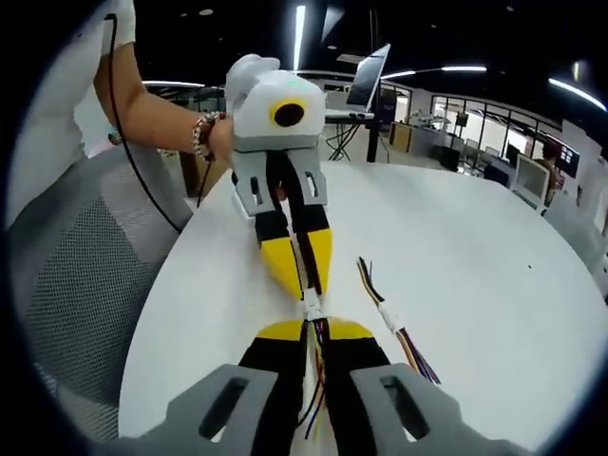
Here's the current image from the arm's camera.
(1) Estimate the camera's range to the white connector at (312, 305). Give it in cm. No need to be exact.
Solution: 14 cm.
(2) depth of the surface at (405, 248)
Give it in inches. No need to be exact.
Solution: 10 in.
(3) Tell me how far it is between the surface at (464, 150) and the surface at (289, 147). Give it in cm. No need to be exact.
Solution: 541 cm.
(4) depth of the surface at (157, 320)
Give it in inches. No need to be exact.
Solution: 6 in.
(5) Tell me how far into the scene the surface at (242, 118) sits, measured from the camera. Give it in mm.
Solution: 125 mm.
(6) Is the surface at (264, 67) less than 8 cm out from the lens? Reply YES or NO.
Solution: NO.
